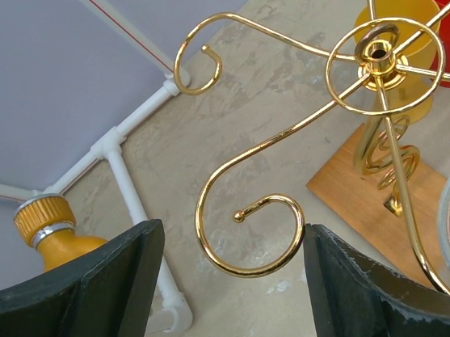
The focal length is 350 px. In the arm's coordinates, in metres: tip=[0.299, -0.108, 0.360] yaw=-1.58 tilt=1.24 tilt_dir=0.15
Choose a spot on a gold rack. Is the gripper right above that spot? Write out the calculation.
Gold rack: pixel (384, 69)
Spot straight below the gripper: (357, 269)
Error right in the picture ≈ 0.069 m
Error up in the picture ≈ 0.071 m
Picture right, in the arm's axes = (cos(yaw), sin(yaw)) = (cos(-1.58), sin(-1.58)) = (-0.009, -1.000)
Picture up, in the arm's axes = (-sin(yaw), cos(yaw)) = (1.000, -0.009)
Move = error right · picture right + error up · picture up = 0.069 · (-0.009, -1.000) + 0.071 · (1.000, -0.009) = (0.070, -0.070) m
Goal = tip + move = (0.299, -0.108) + (0.070, -0.070) = (0.369, -0.178) m
Distance to move = √(0.070² + (-0.070)²) = 0.099 m
Lined up (within 0.02 m)? 0.099 ≥ 0.02, so no
